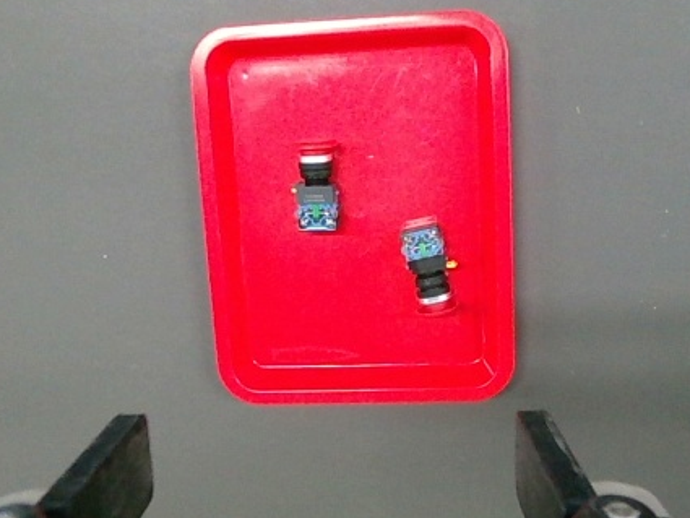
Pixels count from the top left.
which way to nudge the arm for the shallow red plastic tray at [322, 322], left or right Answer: Left.
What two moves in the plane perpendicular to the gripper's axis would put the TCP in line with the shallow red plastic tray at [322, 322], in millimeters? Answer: Left 39 millimeters / down 71 millimeters.
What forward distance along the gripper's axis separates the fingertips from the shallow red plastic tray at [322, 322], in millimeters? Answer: Approx. 408 millimeters.
